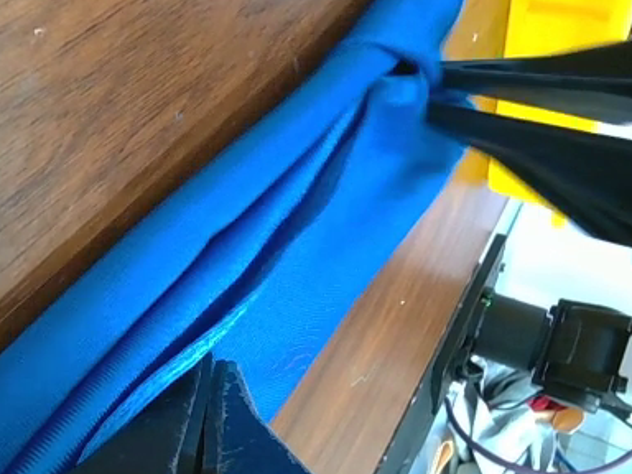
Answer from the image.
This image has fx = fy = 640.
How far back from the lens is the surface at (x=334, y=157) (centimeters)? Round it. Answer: About 17 cm.
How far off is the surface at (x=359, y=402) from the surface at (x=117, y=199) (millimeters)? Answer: About 254 mm.
